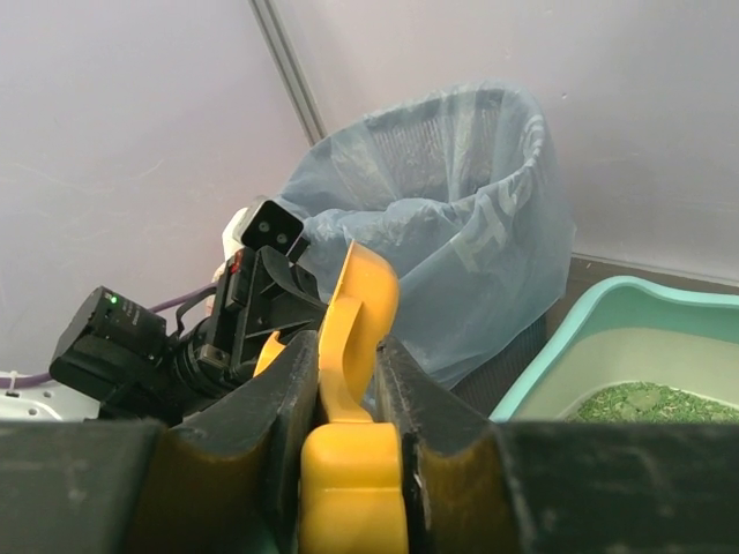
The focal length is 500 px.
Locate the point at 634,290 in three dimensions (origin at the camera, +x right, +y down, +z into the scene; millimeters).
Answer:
(227, 11, 432)

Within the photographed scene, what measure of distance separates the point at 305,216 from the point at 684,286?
0.487 metres

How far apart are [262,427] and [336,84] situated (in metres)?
0.865

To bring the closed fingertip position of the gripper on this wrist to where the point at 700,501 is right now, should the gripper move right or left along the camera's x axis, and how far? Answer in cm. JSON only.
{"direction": "right", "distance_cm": 2.8}

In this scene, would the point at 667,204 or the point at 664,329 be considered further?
the point at 667,204

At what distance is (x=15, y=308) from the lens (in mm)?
671

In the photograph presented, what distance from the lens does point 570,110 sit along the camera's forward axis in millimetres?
629

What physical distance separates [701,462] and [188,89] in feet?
2.843

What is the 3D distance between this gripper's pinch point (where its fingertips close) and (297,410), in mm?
57

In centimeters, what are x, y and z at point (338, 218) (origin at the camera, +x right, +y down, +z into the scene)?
(-2.5, -4.7, 40.5)

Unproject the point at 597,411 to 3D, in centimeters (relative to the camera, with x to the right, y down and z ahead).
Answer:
(23.2, 13.7, 51.2)

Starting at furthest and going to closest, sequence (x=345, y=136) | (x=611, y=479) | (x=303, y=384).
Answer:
1. (x=345, y=136)
2. (x=303, y=384)
3. (x=611, y=479)

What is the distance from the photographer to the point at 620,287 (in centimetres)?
43.2

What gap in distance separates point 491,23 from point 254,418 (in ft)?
2.169

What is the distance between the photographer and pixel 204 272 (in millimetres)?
867

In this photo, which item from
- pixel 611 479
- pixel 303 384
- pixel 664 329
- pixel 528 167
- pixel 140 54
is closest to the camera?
pixel 611 479

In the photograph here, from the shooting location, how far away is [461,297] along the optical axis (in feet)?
1.321

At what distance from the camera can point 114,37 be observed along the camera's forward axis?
0.691 m

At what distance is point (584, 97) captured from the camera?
0.609 metres

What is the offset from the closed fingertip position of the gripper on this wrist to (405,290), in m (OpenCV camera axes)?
(0.036, -0.009, 0.251)

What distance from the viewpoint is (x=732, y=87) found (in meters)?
0.508

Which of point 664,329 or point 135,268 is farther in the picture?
point 135,268

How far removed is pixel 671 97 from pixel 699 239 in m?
0.188

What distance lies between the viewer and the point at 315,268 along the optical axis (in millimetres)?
413

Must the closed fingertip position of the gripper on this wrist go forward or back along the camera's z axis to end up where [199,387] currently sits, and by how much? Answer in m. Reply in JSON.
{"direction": "forward", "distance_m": 0.194}

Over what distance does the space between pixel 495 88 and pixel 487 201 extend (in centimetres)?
21.0

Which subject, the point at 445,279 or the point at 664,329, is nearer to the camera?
the point at 445,279
